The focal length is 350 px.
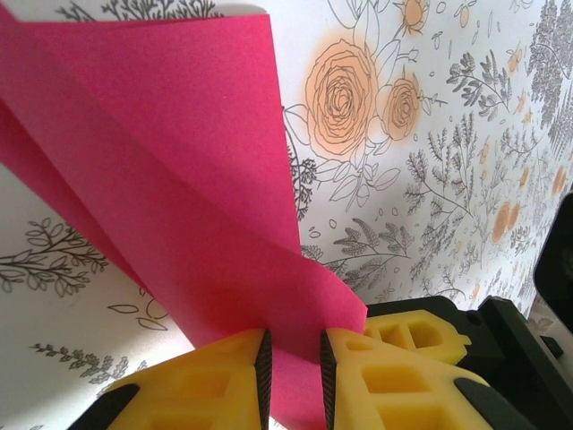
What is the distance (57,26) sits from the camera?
6.4 cm

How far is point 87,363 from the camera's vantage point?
8.5cm

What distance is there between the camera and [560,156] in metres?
0.42

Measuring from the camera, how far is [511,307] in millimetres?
136

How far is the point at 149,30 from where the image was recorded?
2.89 inches

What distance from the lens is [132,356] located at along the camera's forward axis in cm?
9.3

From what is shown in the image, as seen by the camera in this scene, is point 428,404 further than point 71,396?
No

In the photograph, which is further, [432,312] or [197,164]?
[432,312]

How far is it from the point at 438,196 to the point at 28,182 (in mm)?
194

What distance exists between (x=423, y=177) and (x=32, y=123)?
170 millimetres

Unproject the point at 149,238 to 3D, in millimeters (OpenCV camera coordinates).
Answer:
(-30, 5, 73)

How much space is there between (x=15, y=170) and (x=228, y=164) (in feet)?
0.15

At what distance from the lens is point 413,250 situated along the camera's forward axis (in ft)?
0.65

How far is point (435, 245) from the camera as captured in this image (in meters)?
0.22

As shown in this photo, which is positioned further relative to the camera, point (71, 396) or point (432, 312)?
point (432, 312)

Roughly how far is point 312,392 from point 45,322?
0.265 ft

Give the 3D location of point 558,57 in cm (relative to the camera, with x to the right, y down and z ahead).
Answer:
(23.7, -13.9, 30.4)

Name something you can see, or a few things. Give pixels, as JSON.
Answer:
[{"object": "paper", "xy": [179, 179]}]
